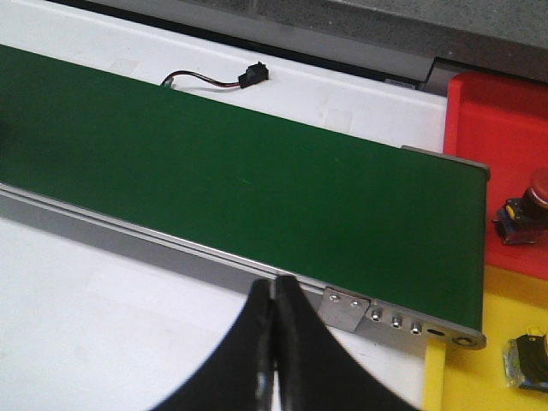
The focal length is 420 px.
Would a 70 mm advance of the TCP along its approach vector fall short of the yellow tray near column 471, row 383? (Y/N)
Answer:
Y
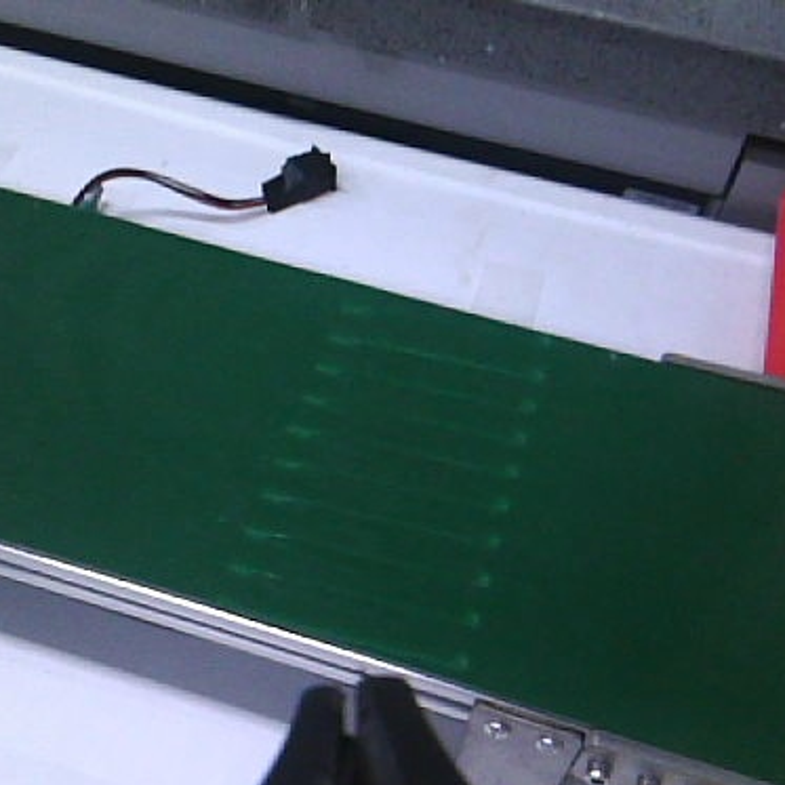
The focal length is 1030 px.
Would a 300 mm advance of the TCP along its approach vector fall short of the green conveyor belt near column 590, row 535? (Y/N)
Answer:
N
